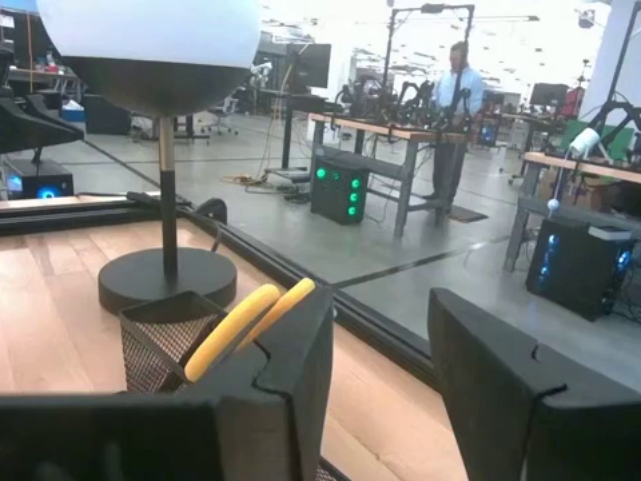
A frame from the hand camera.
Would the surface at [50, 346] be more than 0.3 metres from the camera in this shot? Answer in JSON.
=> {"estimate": true}
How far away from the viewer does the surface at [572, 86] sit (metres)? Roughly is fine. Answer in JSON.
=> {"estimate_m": 4.0}
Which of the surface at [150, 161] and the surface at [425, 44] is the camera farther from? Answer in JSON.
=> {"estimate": "surface at [150, 161]"}
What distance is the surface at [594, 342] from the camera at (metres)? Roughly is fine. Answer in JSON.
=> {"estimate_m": 2.2}
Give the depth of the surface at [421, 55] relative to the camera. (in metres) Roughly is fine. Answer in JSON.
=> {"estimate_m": 3.8}
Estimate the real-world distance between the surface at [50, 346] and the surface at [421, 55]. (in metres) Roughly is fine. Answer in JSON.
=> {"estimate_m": 4.0}
